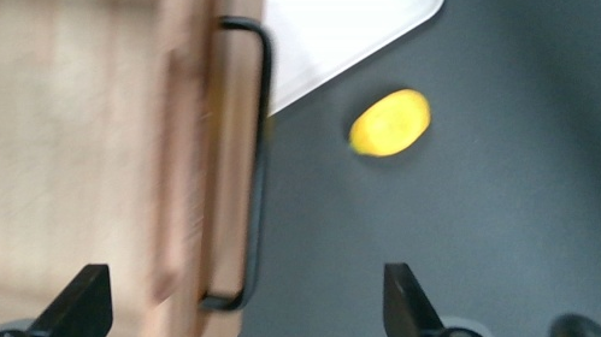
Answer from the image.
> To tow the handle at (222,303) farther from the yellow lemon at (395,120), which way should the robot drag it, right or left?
left
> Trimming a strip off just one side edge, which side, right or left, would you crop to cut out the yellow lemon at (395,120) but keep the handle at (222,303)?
right
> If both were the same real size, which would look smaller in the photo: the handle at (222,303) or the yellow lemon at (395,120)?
the yellow lemon
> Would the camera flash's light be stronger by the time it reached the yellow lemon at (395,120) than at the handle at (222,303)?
no
